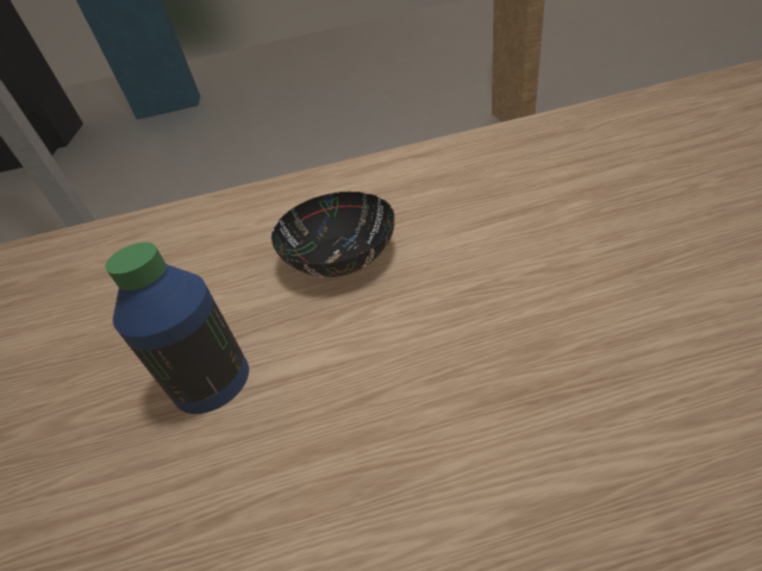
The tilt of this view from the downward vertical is 49°.
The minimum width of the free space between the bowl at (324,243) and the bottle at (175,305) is 7.8 centimeters.
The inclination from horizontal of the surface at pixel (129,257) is 0°.
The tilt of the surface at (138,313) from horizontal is 55°.
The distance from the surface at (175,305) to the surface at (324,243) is 20.4 centimeters.
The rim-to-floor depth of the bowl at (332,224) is 3.6 centimeters.
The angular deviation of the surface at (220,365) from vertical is 0°.
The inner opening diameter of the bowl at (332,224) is 11.4 centimeters.
